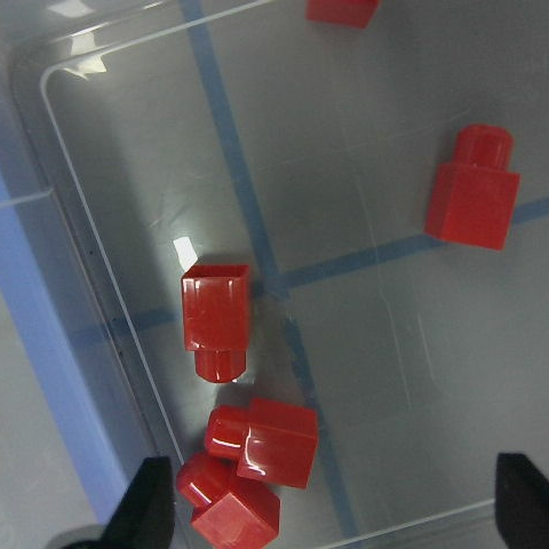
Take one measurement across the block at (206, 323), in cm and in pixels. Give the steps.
Physical span ≈ 3.2 cm
Opposite edges: (183, 323), (251, 323)
Span in pixels = 251 − 183 = 68 px
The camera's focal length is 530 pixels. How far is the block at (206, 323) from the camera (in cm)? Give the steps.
Depth = focal length × physical span ÷ span in pixels = 530 × 3.2 ÷ 68 = 24.9 cm
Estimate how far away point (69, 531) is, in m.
0.22
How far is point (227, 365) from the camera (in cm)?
26.1
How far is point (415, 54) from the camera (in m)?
0.26
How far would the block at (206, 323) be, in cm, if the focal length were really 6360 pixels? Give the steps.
Depth = focal length × physical span ÷ span in pixels = 6360 × 3.2 ÷ 68 = 299.3 cm
